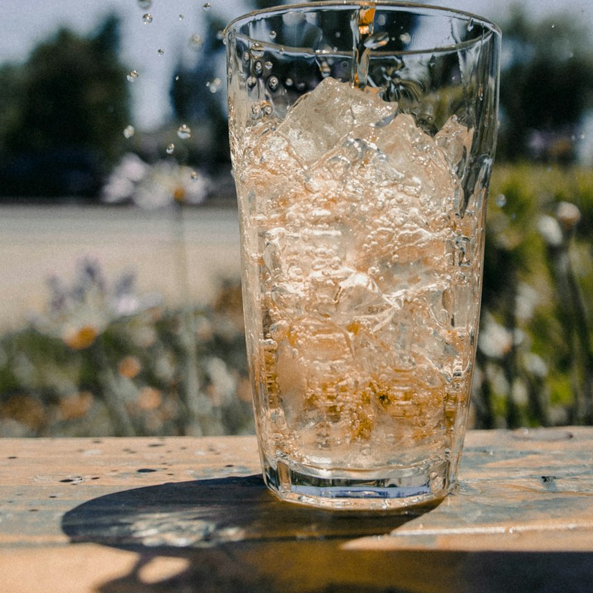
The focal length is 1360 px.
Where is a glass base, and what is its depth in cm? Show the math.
Location: (359, 486)
Opposite edges: (266, 482), (450, 486)
Apparent size = sqrt((450 - 266)^2 + (486 - 482)^2) = 184 px
Real size: about 5.4 cm
Distance from the camera = focal length * real size / apparent size = 1360 * 5.4 / 184 = 39.9 cm
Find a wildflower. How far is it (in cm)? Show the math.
Location: (89, 305)
Opposite edges: (35, 326), (157, 296)
Apparent size = sqrt((157 - 35)^2 + (326 - 296)^2) = 126 px
Real size: about 8.7 cm
Distance from the camera = focal length * real size / apparent size = 1360 * 8.7 / 126 = 93.9 cm
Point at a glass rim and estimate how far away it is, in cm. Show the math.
Location: (353, 5)
Opposite edges: (224, 28), (490, 20)
Apparent size = sqrt((490 - 224)^2 + (28 - 20)^2) = 266 px
Real size: about 8.3 cm
Distance from the camera = focal length * real size / apparent size = 1360 * 8.3 / 266 = 42.4 cm
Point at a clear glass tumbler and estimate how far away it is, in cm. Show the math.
Location: (363, 243)
Opposite edges: (359, 1), (363, 510)
Apparent size = sqrt((363 - 359)^2 + (510 - 1)^2) = 509 px
Real size: about 15.3 cm
Distance from the camera = focal length * real size / apparent size = 1360 * 15.3 / 509 = 40.9 cm
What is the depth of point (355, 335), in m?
0.395
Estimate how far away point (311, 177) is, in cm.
40.6
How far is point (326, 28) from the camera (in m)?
0.425
